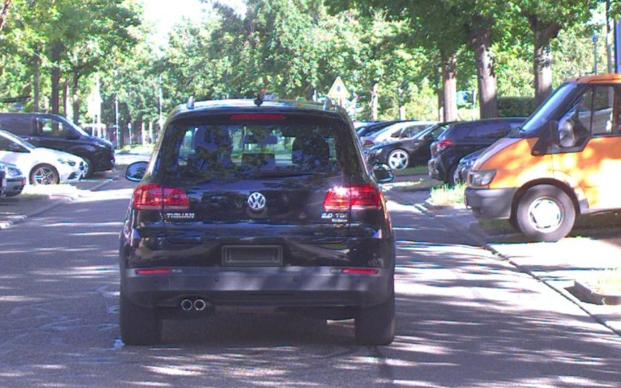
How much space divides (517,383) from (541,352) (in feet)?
5.64

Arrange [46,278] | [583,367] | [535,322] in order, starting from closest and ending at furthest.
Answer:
[583,367], [535,322], [46,278]

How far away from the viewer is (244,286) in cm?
1415

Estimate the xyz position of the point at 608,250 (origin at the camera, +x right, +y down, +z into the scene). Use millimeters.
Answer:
(3174, 599, 24151)

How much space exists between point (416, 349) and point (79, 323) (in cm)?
297

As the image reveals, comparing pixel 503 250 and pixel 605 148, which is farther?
pixel 605 148

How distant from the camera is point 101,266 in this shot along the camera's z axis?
2299 cm

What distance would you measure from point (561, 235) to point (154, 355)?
42.8 feet

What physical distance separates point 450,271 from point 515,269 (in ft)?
2.58

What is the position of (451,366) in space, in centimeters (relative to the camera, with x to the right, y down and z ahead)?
(85, 103, 1374)

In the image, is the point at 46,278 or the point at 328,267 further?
the point at 46,278

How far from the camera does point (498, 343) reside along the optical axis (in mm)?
15204

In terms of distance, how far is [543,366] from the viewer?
13796mm

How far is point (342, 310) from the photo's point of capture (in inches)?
584

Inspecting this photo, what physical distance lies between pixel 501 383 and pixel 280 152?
224cm

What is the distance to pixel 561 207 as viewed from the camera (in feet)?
89.8

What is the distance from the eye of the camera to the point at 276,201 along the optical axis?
557 inches

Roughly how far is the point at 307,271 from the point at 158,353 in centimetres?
113

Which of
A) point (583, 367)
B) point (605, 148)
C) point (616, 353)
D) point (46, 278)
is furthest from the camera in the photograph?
point (605, 148)

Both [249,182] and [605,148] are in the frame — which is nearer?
[249,182]

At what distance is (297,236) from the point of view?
14.1 m

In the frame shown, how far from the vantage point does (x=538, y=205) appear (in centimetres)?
2744

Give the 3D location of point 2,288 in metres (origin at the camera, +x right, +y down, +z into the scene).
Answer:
(-2.81, 0.85, 20.85)
